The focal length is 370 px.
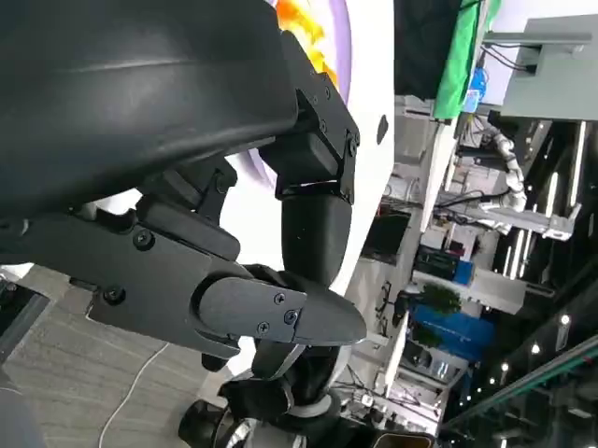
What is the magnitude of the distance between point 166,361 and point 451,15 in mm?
1593

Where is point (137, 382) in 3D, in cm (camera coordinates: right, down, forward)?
(-65.5, 62.2, 143.9)

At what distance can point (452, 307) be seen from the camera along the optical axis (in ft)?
17.490

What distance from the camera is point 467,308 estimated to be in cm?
527.9

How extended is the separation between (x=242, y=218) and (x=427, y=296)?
18.350 ft

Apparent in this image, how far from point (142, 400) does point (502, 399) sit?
453.1cm

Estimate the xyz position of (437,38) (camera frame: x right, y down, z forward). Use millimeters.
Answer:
(312, -439, 853)

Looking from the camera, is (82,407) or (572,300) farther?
(572,300)

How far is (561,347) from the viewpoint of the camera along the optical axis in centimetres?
398.2

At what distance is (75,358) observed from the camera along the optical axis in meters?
1.156

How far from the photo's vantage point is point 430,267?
553.9 cm

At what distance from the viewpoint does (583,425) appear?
340.6 centimetres

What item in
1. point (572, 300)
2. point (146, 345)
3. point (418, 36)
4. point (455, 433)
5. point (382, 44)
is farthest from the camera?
point (455, 433)

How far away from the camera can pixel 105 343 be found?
1.253 m

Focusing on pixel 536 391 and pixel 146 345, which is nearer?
pixel 146 345

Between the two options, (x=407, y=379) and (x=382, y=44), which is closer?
(x=382, y=44)

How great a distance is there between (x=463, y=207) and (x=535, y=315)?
11.683 feet

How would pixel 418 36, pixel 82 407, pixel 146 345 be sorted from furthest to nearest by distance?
pixel 146 345 → pixel 82 407 → pixel 418 36

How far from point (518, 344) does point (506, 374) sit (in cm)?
49.1

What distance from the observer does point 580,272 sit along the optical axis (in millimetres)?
4152

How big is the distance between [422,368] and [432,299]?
3.295ft

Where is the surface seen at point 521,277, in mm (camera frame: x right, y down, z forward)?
(3021, 731, 5067)

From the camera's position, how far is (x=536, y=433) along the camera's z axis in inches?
156.77
